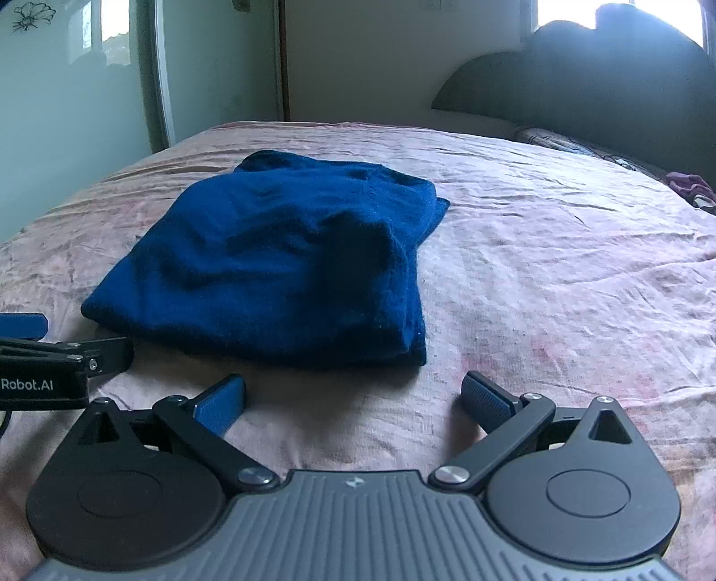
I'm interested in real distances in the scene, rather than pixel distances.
I'm wondering how far the spot at pixel (392, 468) is from the spot at pixel (206, 115). Answer: 131.3 cm
I'm wondering how far the spot at pixel (267, 134) is from the spot at pixel (542, 119). Answer: 120.5 cm
I'm wondering how far the spot at pixel (356, 176) is from the spot at pixel (502, 326). Answer: 20.2 cm
Which is the closer of the two, the spot at pixel (502, 326) or the spot at pixel (356, 176)? Answer: The spot at pixel (502, 326)
